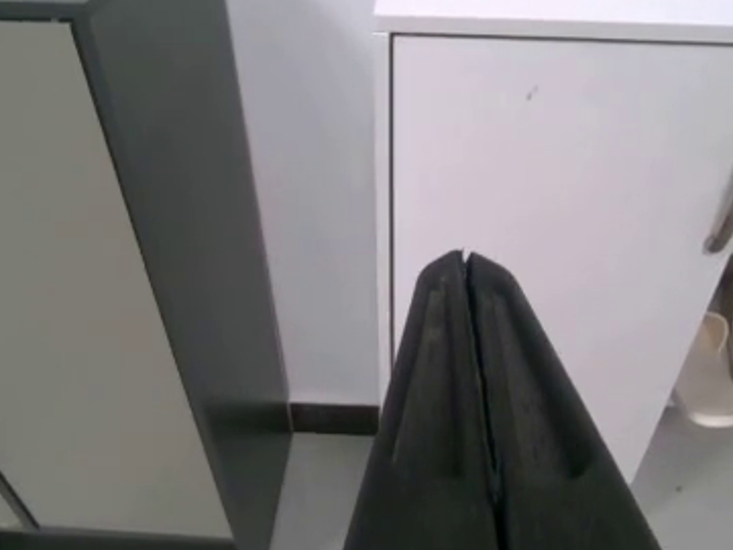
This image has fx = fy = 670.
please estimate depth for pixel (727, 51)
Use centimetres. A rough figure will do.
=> 37 centimetres or so.
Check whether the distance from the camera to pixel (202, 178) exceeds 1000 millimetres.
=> no
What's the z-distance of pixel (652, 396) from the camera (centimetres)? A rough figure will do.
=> Its depth is about 57 centimetres.
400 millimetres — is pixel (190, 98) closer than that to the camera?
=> no
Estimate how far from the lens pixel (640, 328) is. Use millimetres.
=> 517 millimetres.
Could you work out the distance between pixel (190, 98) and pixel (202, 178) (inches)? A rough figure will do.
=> I'd say 3 inches.
